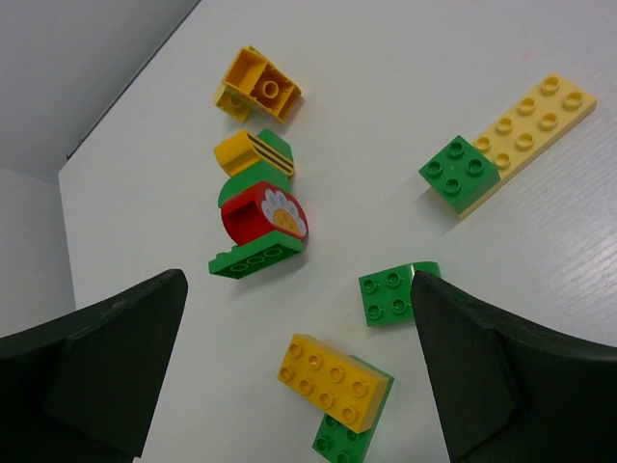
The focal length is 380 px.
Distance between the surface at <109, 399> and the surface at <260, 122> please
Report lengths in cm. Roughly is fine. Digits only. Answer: 30
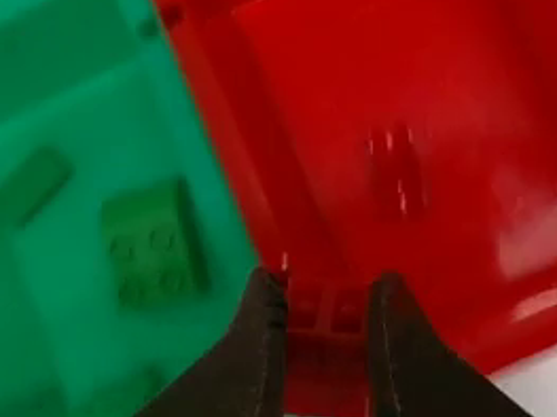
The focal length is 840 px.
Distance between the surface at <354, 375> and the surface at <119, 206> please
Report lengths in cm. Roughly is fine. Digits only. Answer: 21
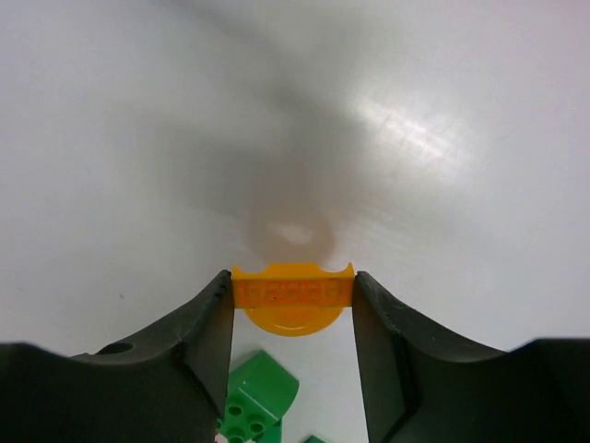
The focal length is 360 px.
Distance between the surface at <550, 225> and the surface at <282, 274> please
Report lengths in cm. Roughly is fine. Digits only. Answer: 13
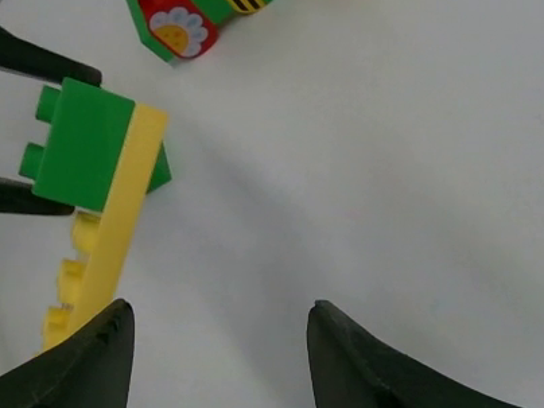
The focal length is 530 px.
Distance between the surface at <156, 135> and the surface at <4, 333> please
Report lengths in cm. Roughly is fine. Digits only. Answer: 38
